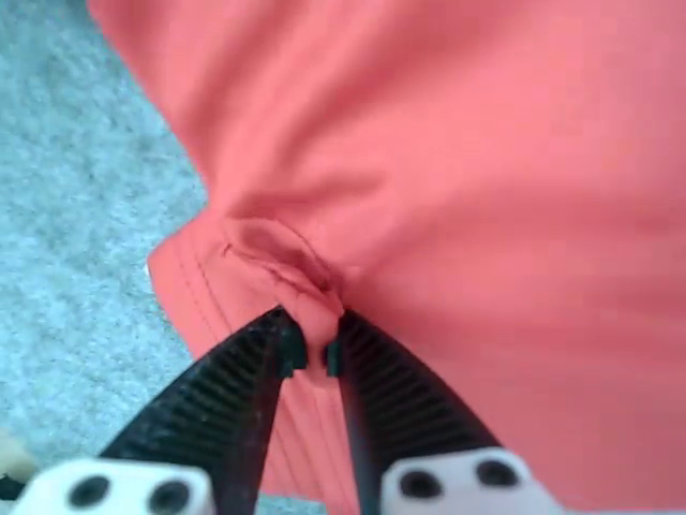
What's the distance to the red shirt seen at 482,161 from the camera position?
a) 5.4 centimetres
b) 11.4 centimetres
b) 11.4 centimetres
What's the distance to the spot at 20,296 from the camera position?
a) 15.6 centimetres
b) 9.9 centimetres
a) 15.6 centimetres
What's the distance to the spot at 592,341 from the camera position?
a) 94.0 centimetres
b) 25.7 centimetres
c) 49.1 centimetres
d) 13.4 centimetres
d) 13.4 centimetres
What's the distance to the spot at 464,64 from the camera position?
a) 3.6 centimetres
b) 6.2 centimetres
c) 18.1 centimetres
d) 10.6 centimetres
d) 10.6 centimetres
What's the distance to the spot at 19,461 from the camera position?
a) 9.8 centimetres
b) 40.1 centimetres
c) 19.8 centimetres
c) 19.8 centimetres
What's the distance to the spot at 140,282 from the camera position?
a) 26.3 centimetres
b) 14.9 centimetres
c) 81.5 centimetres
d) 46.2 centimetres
b) 14.9 centimetres
